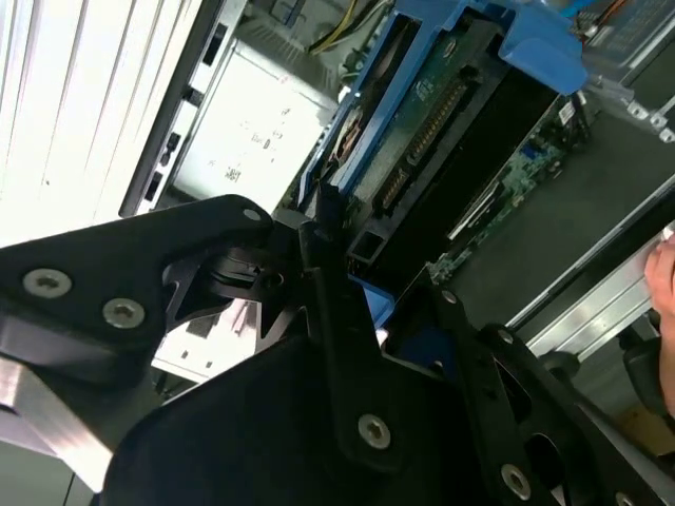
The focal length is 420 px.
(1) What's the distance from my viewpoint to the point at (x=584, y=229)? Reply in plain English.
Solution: Seen from the camera, the point at (x=584, y=229) lies at a depth of 35.5 cm.
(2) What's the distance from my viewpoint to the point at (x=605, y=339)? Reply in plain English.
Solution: Seen from the camera, the point at (x=605, y=339) lies at a depth of 62.0 cm.
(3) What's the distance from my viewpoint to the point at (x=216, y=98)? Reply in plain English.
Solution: Seen from the camera, the point at (x=216, y=98) lies at a depth of 28.1 cm.
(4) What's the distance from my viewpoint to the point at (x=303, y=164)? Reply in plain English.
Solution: Seen from the camera, the point at (x=303, y=164) lies at a depth of 30.9 cm.
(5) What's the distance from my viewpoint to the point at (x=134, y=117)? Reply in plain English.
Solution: Seen from the camera, the point at (x=134, y=117) lies at a depth of 44.9 cm.
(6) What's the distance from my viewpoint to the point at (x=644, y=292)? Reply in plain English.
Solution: Seen from the camera, the point at (x=644, y=292) lies at a depth of 57.0 cm.
